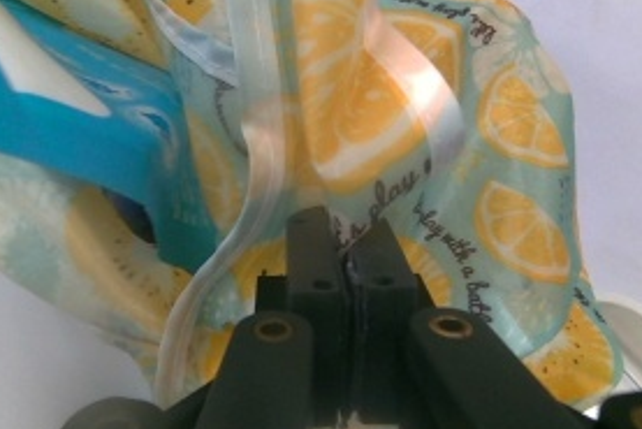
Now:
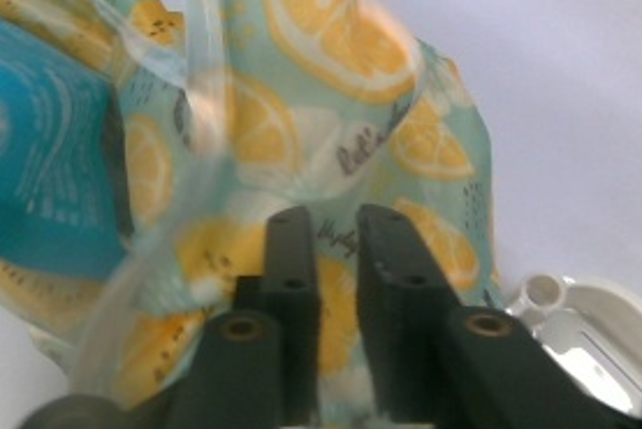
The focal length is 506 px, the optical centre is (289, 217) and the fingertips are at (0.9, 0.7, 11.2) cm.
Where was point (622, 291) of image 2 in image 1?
[639, 307]
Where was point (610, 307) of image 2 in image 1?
[627, 322]
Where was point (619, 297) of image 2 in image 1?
[637, 313]
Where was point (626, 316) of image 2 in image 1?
out of view
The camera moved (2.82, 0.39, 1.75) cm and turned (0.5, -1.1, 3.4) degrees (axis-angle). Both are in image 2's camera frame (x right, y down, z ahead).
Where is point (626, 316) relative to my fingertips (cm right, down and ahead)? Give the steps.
Same point in image 1: out of view, so can't triangulate
Depth by eye: about 19.4 cm
Right of the camera: about 13.1 cm
Down from the camera: about 3.9 cm
From the fingertips = (right, down, depth) - fingertips = (13.1, 3.9, 19.4) - (0.9, 0.7, 11.2) = (12.2, 3.2, 8.2) cm
Would closing now pinch that exact spot? no
